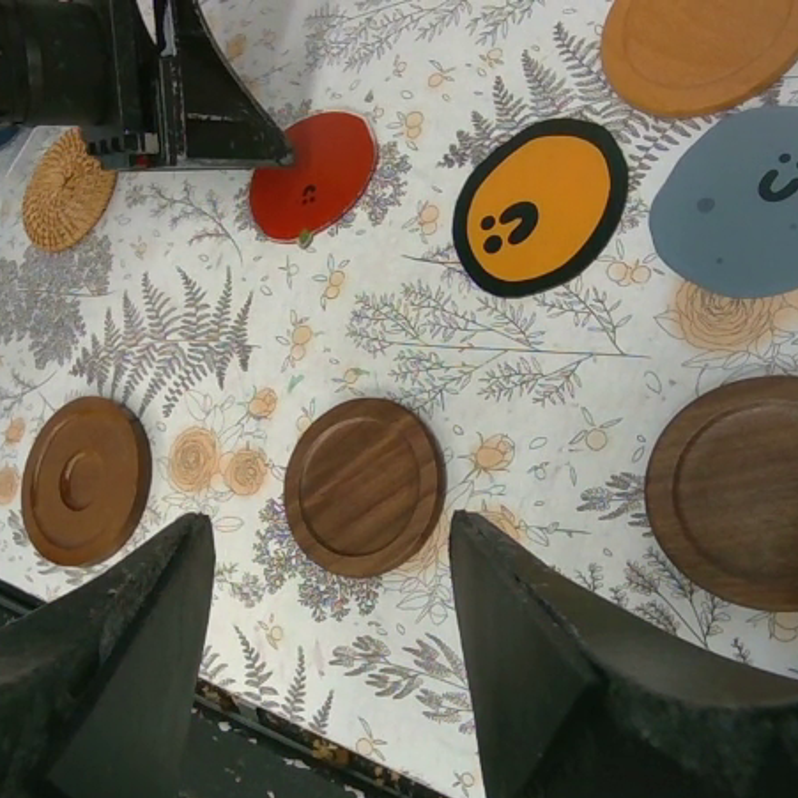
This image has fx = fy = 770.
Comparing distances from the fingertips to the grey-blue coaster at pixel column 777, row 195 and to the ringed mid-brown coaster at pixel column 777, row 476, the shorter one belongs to the ringed mid-brown coaster.
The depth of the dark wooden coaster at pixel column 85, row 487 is 19.2 in.
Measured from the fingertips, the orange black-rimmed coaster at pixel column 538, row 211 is 10.6 in away.
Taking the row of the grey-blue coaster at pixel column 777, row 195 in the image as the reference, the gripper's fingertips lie below it.
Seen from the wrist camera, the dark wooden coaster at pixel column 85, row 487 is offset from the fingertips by 6.2 in left.
